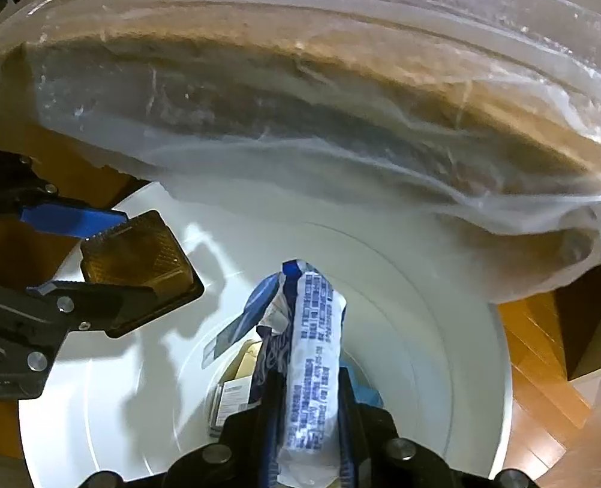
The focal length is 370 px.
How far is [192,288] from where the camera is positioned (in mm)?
130

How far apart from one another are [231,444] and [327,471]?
0.03 metres

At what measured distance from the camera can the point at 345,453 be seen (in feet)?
0.24

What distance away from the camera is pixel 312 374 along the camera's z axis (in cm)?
9.5

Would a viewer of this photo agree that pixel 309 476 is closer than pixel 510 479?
No

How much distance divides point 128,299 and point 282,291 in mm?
50

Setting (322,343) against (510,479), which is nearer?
(510,479)

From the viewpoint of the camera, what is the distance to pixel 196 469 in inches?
2.43

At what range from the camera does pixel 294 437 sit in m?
0.08

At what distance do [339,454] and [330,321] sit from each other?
4.0cm

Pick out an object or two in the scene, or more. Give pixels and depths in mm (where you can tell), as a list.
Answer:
- wrapper (310, 359): 98 mm
- sheeted table (385, 41)
- bin (445, 370)
- tray (140, 268)

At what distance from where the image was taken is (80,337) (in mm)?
179

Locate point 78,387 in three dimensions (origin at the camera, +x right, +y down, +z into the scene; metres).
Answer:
(-0.123, 0.074, 0.166)

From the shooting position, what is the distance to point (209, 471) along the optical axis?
61 mm

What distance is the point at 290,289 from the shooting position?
0.391 ft

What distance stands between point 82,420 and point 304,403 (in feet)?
0.49

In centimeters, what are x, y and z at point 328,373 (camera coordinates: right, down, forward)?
(0.8, 3.5, 9.6)
